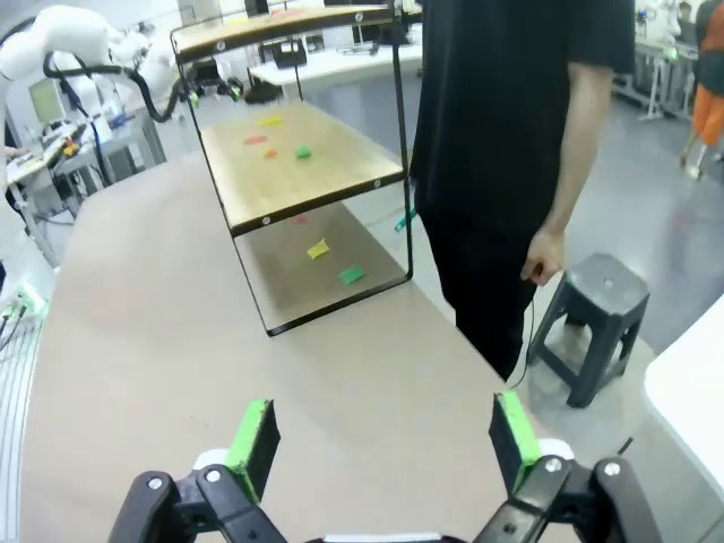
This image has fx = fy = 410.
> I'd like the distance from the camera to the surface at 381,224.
About 227.0 centimeters.
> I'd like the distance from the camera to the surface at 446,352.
About 45.5 centimeters.
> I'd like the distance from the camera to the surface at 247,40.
About 29.7 centimeters.
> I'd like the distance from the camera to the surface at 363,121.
About 336.7 centimeters.
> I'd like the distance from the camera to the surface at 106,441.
About 39.6 centimeters.
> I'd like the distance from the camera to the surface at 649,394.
About 36.8 centimeters.
